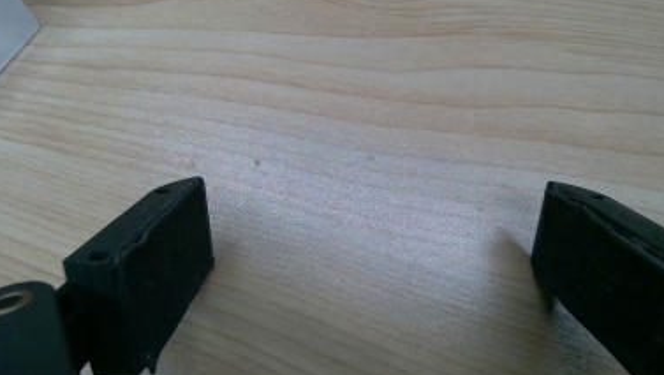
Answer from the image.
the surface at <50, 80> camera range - 12.8 cm
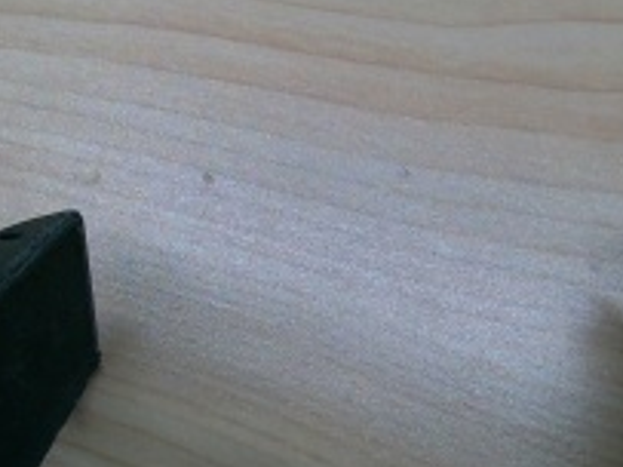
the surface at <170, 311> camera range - 10.2 cm
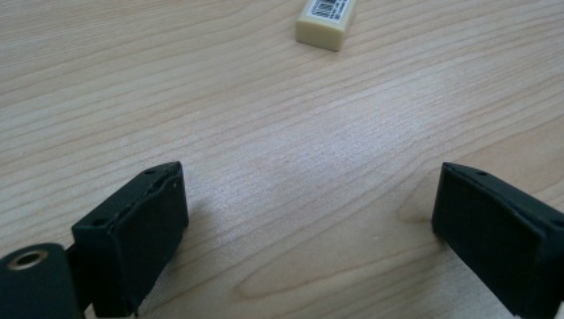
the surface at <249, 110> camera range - 12.3 cm
